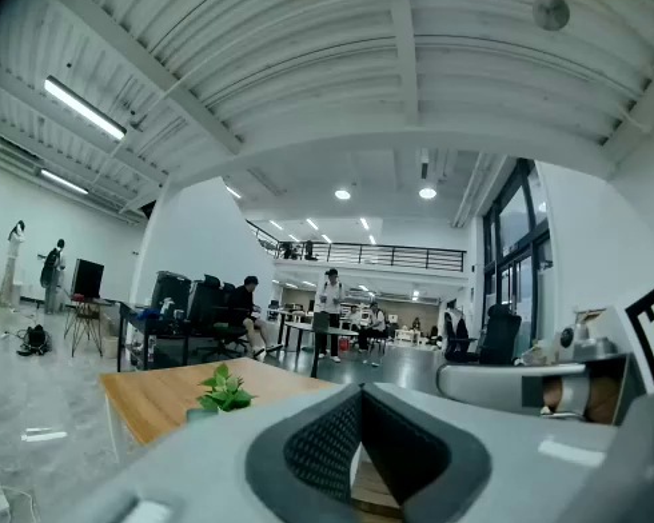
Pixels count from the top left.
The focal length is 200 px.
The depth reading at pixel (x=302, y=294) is 25 ft.
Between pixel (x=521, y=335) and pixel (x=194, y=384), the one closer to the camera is pixel (x=194, y=384).
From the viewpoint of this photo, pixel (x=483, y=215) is 17 ft away.
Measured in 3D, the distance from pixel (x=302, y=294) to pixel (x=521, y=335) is 23 ft.
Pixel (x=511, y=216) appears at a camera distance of 12 ft.
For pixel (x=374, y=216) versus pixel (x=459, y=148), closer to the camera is pixel (x=459, y=148).
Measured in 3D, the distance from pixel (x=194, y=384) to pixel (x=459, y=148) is 8 ft.
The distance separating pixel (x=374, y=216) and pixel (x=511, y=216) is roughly 14 ft.
